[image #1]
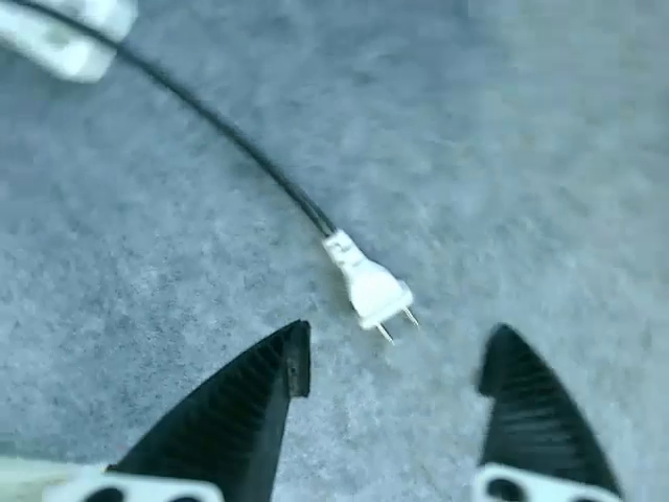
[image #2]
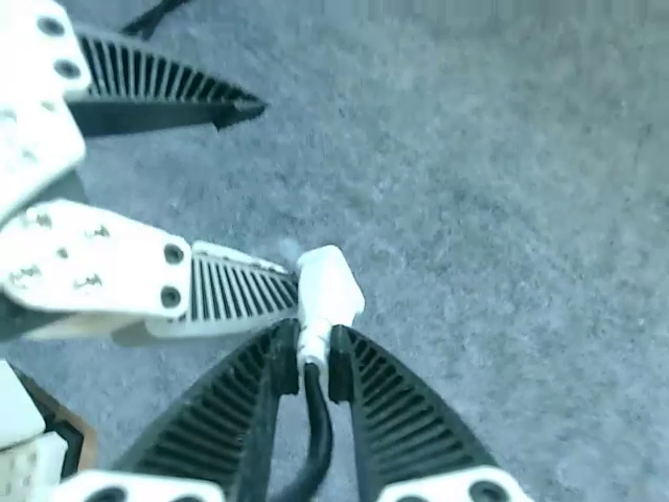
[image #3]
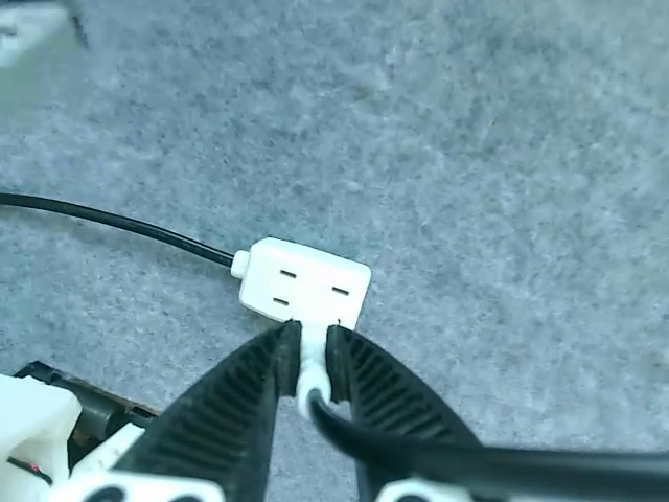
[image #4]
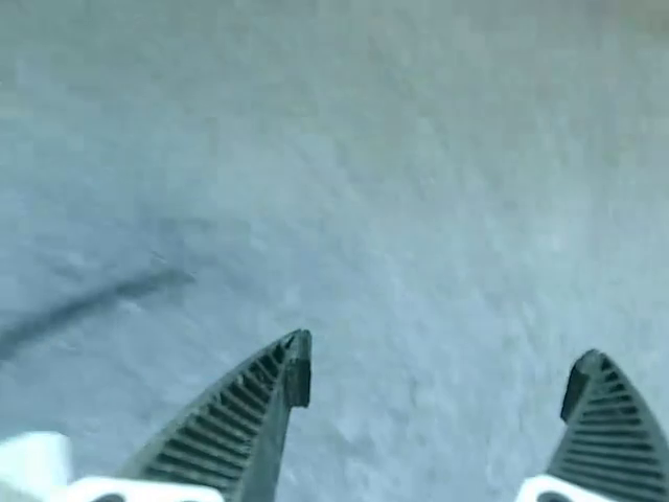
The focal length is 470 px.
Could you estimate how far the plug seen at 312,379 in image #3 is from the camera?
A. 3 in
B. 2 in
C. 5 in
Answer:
C.
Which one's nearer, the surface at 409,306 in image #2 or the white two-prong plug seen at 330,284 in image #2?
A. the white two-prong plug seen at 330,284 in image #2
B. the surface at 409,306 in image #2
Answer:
A.
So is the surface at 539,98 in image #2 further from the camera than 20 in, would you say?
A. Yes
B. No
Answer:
B.
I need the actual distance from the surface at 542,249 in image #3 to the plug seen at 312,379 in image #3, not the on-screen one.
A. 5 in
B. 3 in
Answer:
A.
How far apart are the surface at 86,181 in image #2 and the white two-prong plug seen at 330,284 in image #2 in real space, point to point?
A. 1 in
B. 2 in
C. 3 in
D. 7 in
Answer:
D.
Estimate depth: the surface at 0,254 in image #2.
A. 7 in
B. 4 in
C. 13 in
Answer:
B.
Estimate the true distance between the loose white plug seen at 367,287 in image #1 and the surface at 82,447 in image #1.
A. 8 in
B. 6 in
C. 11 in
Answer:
B.
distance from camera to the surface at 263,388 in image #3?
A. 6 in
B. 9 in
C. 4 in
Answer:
C.
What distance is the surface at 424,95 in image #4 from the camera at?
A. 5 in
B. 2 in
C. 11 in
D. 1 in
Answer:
C.
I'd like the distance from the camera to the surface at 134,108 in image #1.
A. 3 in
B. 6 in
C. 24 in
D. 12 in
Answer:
B.
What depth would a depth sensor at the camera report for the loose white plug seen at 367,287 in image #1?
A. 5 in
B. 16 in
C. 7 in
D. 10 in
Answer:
C.
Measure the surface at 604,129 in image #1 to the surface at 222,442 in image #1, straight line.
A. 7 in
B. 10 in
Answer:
A.
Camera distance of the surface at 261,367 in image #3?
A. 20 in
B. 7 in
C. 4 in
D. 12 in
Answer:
C.
